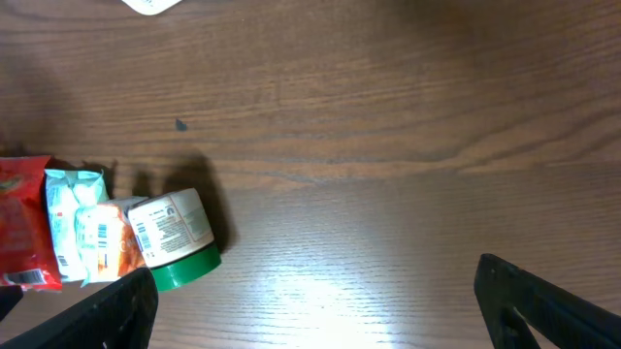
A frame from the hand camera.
Does the red snack bag near 29,267 appear on the left or right relative to the tool tip?
Answer:
To reach the red snack bag near 29,267, the hand has to go left.
